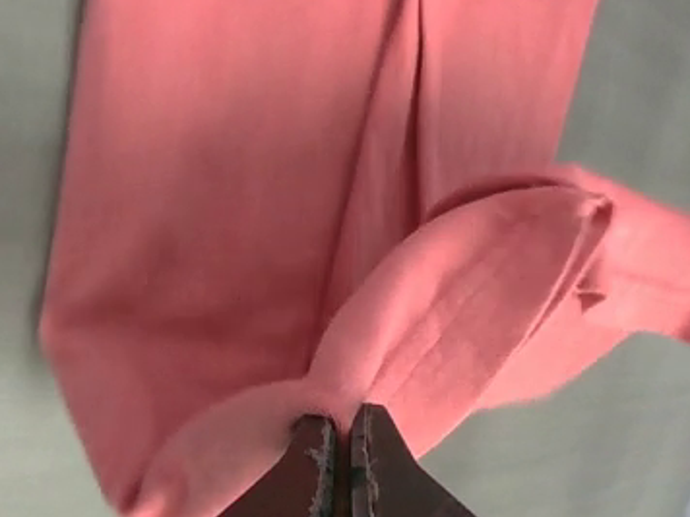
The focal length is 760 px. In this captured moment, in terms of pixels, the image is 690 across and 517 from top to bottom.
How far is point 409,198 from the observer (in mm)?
298

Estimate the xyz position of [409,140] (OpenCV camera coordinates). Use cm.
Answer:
(2.5, -4.5, 29.8)

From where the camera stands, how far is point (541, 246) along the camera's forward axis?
21.8 centimetres

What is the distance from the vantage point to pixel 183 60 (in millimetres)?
231

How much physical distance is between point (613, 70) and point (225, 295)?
0.248 meters

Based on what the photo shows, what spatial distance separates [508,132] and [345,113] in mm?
98

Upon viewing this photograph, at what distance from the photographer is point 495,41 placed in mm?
321

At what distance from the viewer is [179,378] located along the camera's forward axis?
232mm

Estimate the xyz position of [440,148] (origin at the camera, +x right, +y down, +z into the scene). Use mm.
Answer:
(38, -44, 308)

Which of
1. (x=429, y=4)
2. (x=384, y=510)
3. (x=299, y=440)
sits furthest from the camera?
(x=429, y=4)

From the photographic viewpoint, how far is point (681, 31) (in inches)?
16.81

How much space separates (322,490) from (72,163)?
0.507ft

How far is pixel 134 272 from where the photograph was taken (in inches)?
9.30

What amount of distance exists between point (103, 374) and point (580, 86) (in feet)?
0.883

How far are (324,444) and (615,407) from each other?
45.5 centimetres

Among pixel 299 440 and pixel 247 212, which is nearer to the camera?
pixel 299 440

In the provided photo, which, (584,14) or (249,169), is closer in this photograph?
(249,169)

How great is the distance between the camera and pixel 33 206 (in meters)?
0.218

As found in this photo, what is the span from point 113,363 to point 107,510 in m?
0.067

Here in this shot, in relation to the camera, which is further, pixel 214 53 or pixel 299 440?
pixel 214 53

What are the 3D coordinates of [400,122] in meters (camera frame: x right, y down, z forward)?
(0.021, -0.050, 0.288)

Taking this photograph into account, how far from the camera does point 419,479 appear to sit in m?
0.097

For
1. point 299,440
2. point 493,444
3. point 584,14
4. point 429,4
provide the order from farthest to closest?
point 493,444 > point 584,14 > point 429,4 > point 299,440
